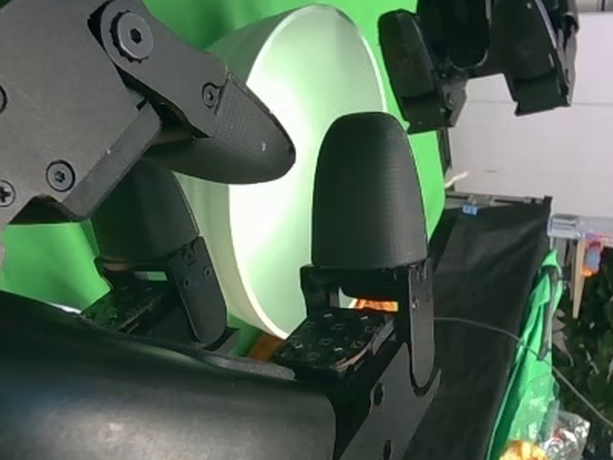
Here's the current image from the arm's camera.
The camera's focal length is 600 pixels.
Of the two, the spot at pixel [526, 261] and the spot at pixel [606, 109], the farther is the spot at pixel [606, 109].
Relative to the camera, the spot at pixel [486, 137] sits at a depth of 2.75 m.
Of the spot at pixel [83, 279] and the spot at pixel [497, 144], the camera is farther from the spot at pixel [497, 144].
